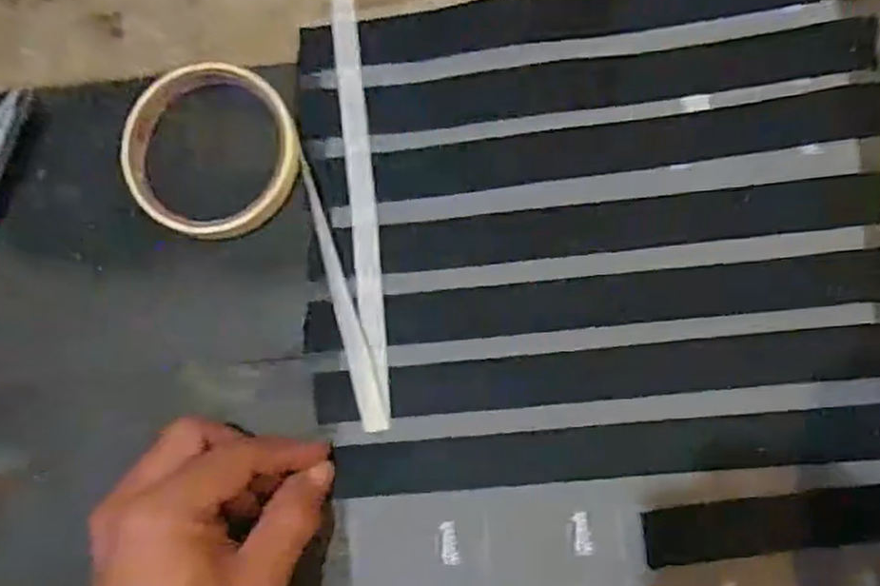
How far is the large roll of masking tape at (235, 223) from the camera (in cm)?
36.1
